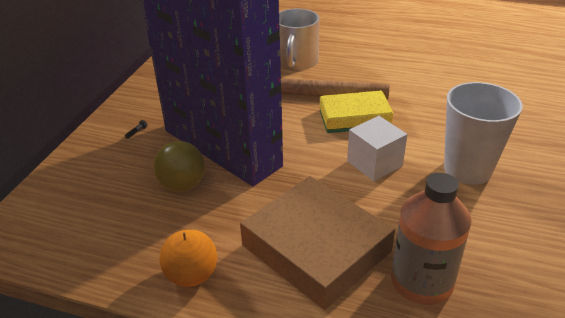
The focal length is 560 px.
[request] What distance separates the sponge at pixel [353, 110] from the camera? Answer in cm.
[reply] 84.0
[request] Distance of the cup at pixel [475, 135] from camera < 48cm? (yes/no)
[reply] No
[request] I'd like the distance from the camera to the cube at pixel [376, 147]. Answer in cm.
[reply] 72.2
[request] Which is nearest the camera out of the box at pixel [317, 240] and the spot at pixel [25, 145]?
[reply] box at pixel [317, 240]
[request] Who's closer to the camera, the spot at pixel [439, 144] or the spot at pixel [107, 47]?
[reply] spot at pixel [439, 144]
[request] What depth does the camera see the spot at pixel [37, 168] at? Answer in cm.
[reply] 79.1
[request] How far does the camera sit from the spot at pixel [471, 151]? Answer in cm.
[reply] 70.4
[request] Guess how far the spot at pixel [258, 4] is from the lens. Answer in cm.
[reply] 61.0
